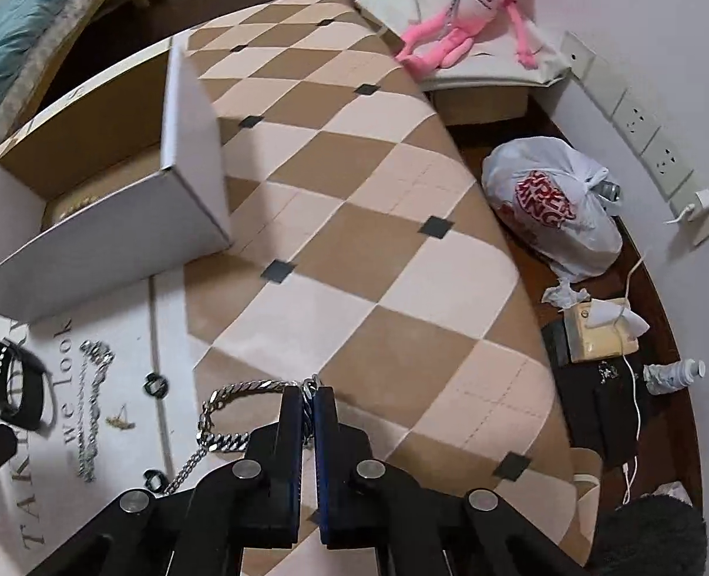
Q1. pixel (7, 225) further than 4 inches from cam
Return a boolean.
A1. True

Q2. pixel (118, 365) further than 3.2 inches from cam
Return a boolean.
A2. True

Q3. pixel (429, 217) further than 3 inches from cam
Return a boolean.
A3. True

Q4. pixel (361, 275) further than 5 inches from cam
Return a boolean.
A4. True

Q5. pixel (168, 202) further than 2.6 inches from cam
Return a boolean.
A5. True

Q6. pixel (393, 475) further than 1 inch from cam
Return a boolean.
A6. True

